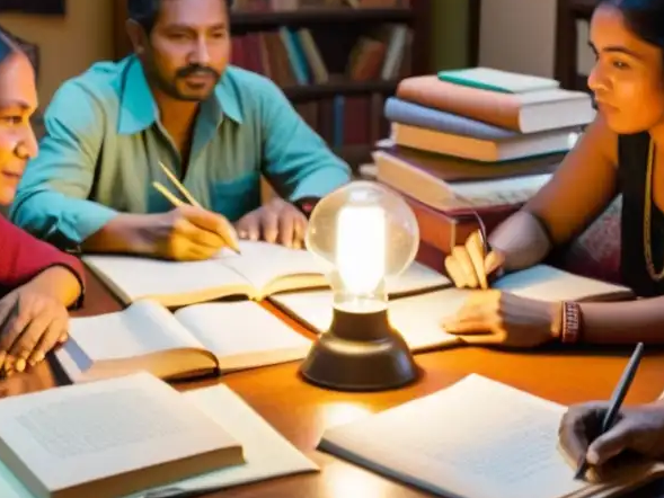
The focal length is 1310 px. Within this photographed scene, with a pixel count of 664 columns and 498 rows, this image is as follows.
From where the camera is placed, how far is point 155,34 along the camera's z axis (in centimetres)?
256

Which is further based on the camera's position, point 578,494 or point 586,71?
point 586,71

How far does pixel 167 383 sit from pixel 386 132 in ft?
11.1

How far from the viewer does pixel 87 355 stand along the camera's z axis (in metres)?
1.67

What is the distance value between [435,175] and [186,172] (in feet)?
2.17

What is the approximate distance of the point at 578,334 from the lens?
177 centimetres

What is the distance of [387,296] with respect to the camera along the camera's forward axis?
1.80 metres

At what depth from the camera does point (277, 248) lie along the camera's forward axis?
2.20 m

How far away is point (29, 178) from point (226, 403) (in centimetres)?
103

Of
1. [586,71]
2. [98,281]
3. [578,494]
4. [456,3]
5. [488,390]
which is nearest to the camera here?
[578,494]

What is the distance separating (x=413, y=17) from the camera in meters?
4.86

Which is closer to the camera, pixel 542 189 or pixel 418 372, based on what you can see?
pixel 418 372

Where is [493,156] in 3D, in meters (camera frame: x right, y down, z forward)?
(0.27, -0.16, 2.19)

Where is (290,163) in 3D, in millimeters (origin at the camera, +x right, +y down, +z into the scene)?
(-87, -178, 2738)

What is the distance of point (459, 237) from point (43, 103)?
2919 millimetres

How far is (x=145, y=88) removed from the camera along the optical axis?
2613mm

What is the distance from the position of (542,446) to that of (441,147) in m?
0.95

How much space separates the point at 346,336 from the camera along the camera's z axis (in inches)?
64.6

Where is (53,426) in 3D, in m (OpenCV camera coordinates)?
(-0.29, 0.18, 1.39)

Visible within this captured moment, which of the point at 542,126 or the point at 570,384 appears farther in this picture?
the point at 542,126

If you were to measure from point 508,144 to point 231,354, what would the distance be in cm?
73

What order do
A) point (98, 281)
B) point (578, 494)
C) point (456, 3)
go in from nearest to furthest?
point (578, 494)
point (98, 281)
point (456, 3)

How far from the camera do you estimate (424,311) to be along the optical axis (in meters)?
1.90
